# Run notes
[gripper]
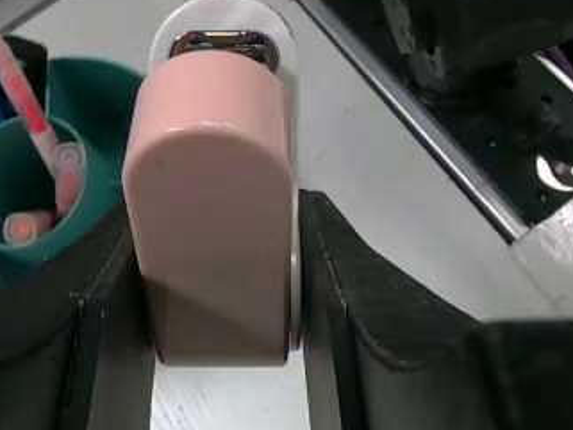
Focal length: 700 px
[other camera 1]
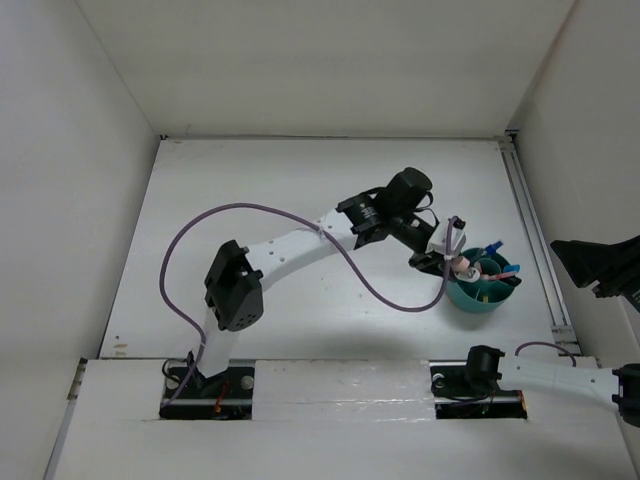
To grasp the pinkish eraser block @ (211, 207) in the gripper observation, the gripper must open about one inch.
